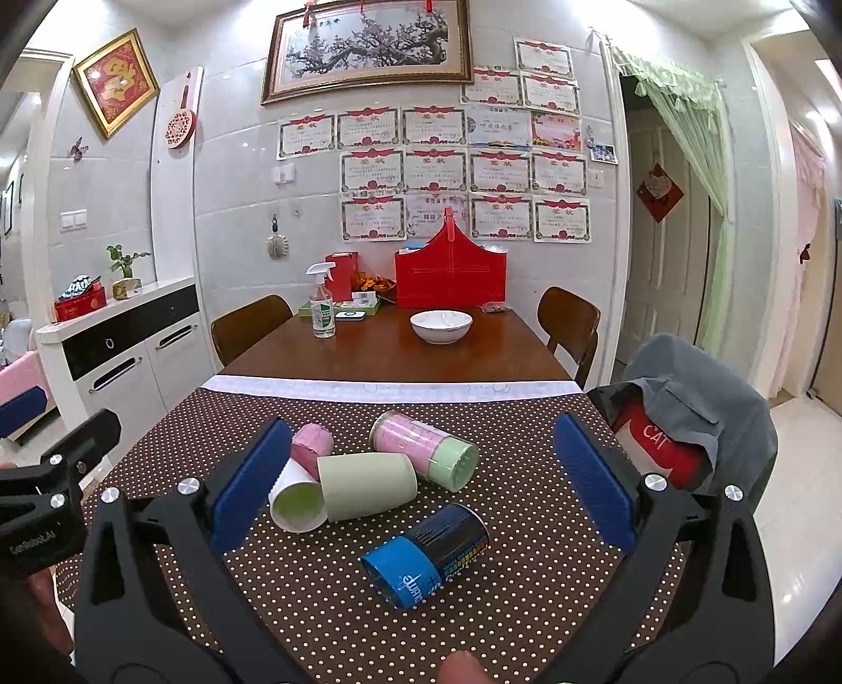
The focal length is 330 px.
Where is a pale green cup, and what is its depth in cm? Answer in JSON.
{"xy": [369, 487], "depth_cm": 32.3}
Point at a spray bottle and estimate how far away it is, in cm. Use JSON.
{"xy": [322, 305], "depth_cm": 90.7}
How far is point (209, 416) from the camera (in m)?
0.51
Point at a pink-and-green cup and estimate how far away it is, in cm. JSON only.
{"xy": [424, 448], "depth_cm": 37.5}
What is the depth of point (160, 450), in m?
0.39
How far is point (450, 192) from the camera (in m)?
1.28
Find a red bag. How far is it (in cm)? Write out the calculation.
Location: (451, 277)
Edges: (394, 261), (506, 259)
Apparent size = sqrt((506 - 394)^2 + (261 - 259)^2) = 112 px
Physical size: about 41.8 cm
Depth = focal length * physical size / apparent size = 330 * 41.8 / 112 = 123.2 cm
